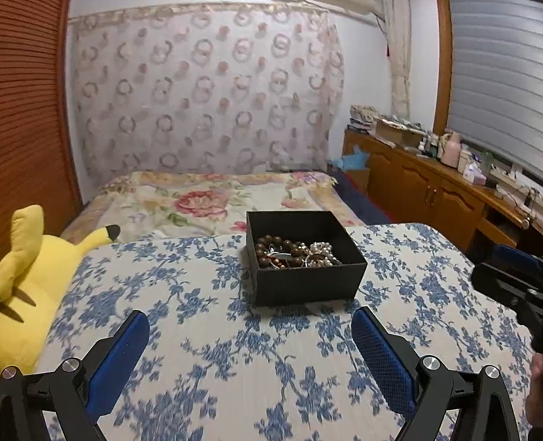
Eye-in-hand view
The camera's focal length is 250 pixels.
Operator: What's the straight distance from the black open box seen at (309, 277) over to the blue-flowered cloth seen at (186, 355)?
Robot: They're about 15.1 centimeters apart.
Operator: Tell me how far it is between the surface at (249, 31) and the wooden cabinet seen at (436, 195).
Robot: Somewhere around 182.7 centimeters.
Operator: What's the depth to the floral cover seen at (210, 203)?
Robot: About 114.8 centimeters from the camera.
